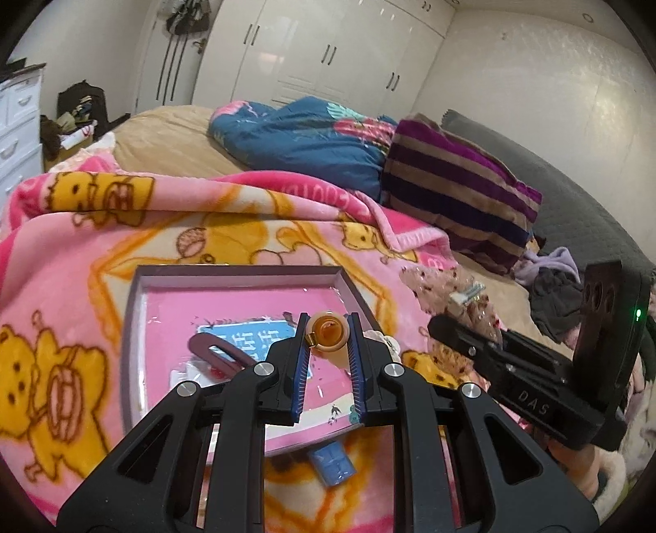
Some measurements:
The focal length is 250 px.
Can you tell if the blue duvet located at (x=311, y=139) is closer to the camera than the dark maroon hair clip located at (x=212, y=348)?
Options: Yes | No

No

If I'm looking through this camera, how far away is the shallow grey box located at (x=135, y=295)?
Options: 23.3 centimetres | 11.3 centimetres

23.3 centimetres

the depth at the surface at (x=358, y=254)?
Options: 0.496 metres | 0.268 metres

0.496 metres

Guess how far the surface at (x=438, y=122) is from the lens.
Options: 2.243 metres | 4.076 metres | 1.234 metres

2.243 metres

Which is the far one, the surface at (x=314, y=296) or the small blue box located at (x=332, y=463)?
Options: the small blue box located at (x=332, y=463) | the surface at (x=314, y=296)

the surface at (x=314, y=296)

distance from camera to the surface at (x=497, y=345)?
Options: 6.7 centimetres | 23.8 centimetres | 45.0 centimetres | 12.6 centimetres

12.6 centimetres

